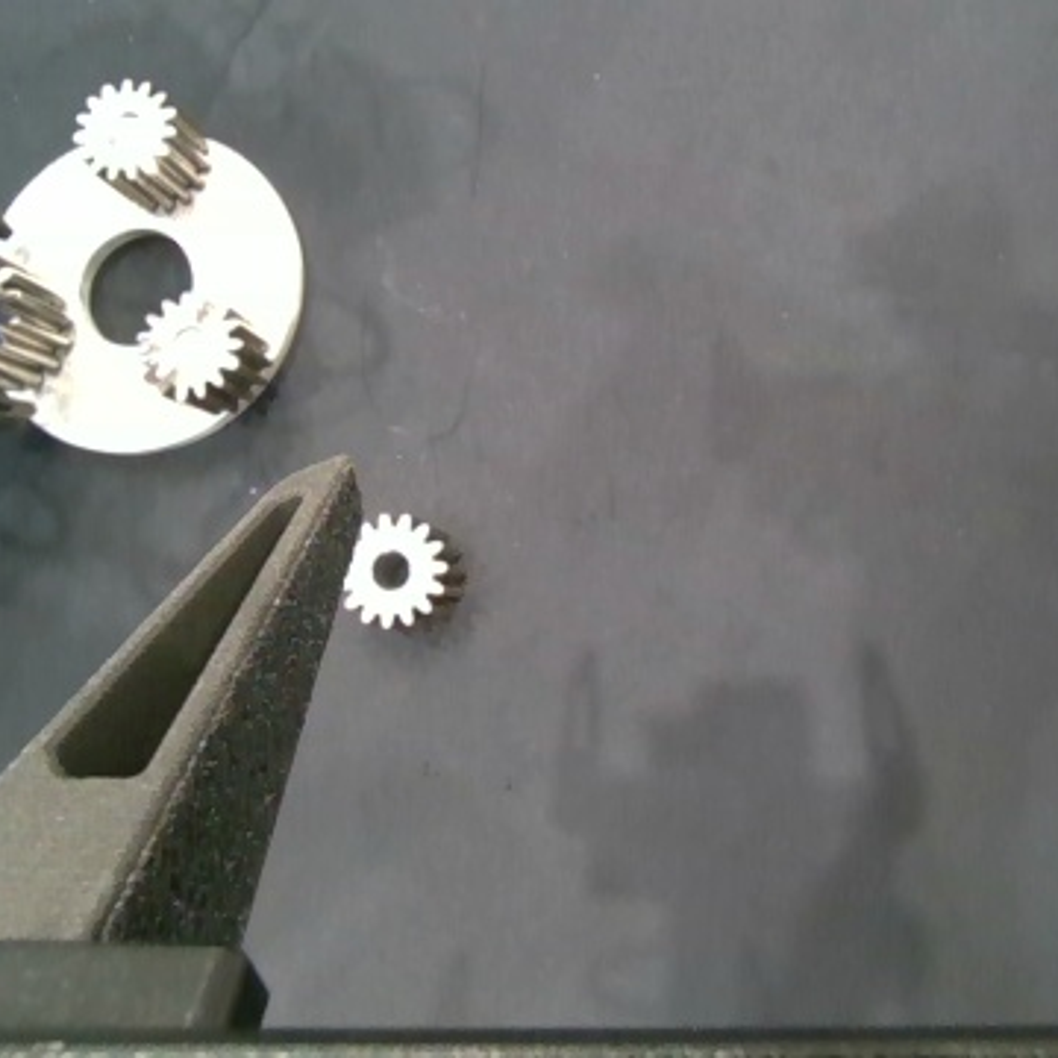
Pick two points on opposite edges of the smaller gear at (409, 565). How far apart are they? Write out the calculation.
Real size ≈ 3.9 cm
Edges: (389, 626), (424, 523)
Size in pixels = √((424 - 389)² + (626 - 523)²) = 109 px
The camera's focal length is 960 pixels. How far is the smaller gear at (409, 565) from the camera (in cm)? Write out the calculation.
Distance from the camera = focal length · real size / size in pixels = 960 · 3.9 / 109 = 34.3 cm
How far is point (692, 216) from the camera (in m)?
0.381
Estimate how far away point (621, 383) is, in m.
0.374
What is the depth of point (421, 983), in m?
0.352
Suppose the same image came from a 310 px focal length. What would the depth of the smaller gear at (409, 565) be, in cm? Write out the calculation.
Distance from the camera = focal length · real size / size in pixels = 310 · 3.9 / 109 = 11.1 cm
